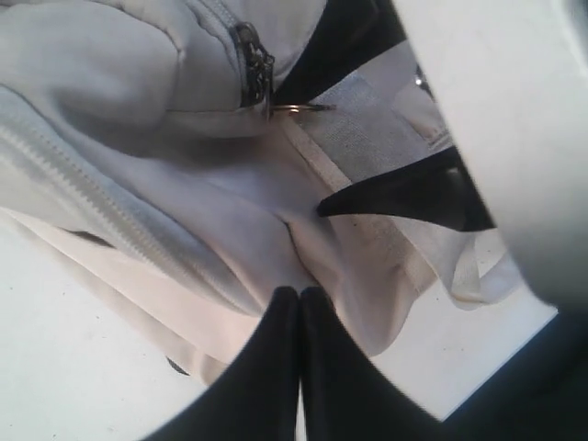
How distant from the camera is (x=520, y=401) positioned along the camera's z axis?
275 millimetres

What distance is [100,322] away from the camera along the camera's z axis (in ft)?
0.855

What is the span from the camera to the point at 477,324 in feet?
0.894

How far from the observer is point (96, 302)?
0.860ft

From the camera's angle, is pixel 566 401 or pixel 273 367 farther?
pixel 566 401

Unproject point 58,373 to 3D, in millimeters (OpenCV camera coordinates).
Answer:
(-130, 97, 255)

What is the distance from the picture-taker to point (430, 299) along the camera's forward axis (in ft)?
0.896

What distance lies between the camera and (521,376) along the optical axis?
275 mm

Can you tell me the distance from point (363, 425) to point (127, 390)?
0.233 m

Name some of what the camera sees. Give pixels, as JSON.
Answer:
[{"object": "slider", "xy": [253, 69]}]

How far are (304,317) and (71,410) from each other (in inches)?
8.63

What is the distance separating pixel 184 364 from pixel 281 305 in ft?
0.570

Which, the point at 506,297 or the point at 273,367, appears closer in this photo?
the point at 273,367

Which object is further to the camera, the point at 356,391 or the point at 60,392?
the point at 60,392

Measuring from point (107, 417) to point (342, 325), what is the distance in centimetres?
21.7

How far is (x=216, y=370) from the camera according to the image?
0.829 feet

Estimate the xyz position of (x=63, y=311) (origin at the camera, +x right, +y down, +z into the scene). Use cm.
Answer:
(-13.0, 6.4, 26.0)

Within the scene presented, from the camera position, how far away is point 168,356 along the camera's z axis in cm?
25.3
